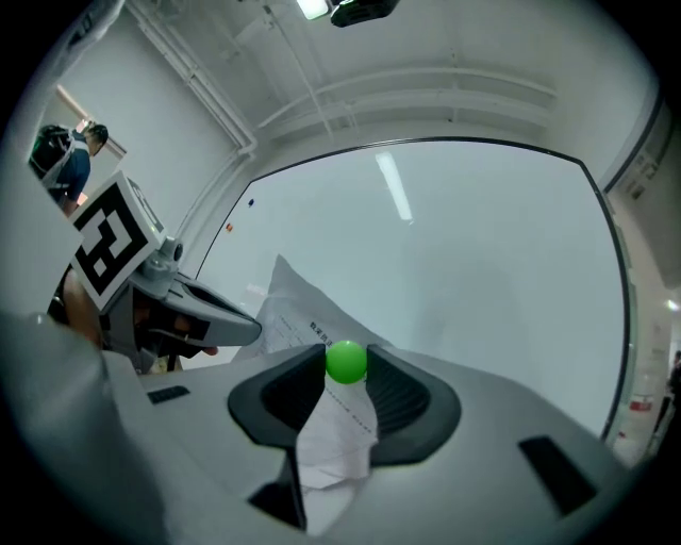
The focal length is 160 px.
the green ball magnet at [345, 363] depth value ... 10.2 cm
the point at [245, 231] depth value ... 43.1 cm
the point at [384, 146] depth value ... 32.6 cm
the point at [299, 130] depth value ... 164.0 cm
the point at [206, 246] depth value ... 149.6 cm
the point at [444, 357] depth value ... 14.5 cm
